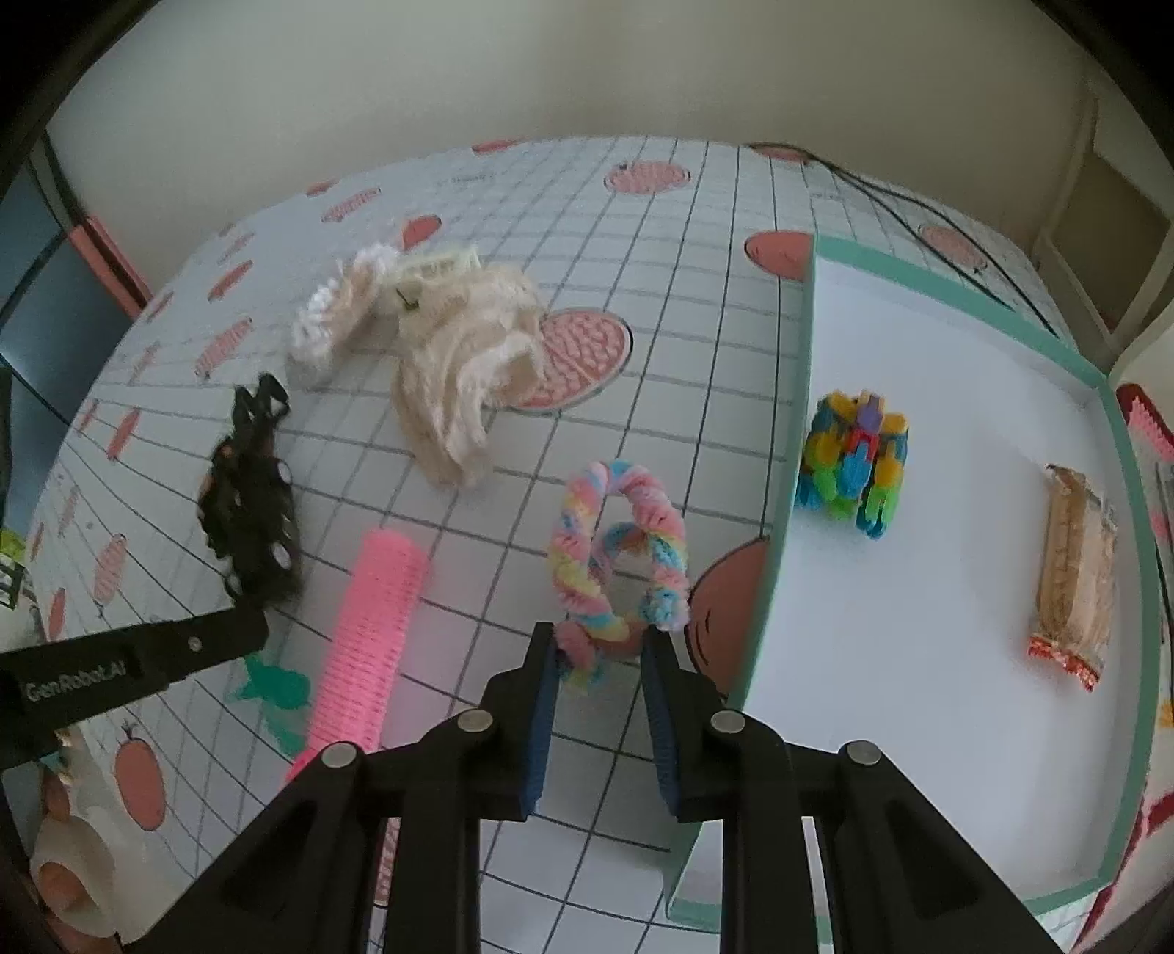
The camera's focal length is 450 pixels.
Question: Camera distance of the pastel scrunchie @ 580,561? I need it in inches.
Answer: 4.2 in.

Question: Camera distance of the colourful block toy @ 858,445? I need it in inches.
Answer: 4.7 in.

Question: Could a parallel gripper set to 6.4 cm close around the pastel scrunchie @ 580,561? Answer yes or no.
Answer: Yes.

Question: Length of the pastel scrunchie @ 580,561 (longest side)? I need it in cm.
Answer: 4.8 cm.

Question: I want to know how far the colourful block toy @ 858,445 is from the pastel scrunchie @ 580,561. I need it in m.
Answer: 0.090 m.

